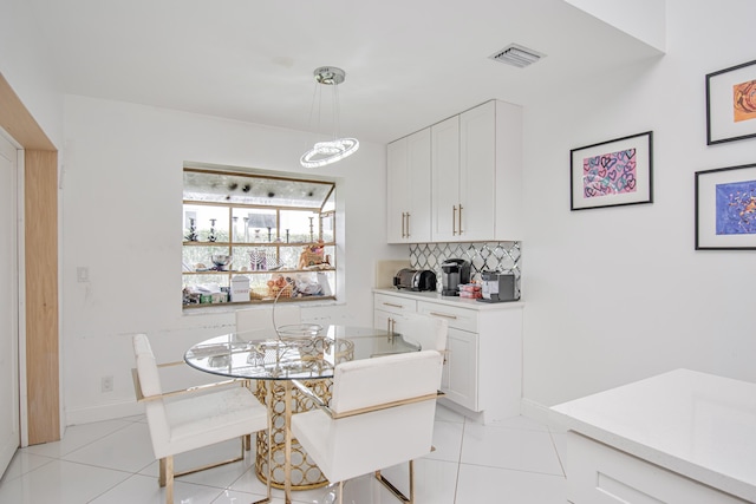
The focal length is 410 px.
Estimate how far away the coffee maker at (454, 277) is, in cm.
361.1
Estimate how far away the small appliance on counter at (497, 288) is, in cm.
315.2
